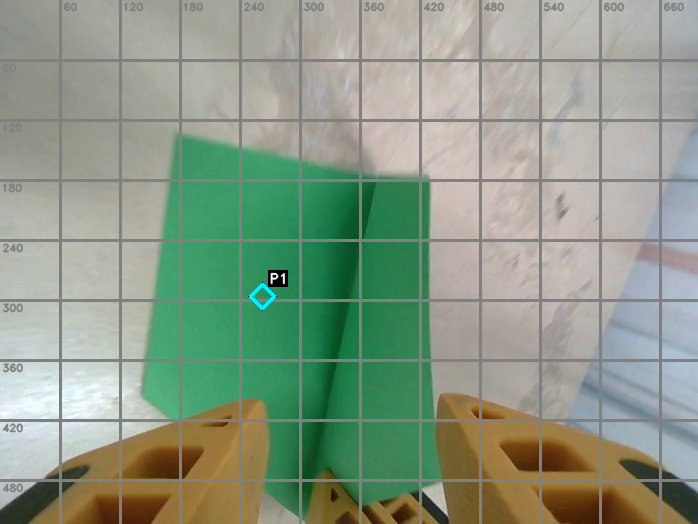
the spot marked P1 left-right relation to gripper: left
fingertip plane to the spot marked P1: 8.5 cm
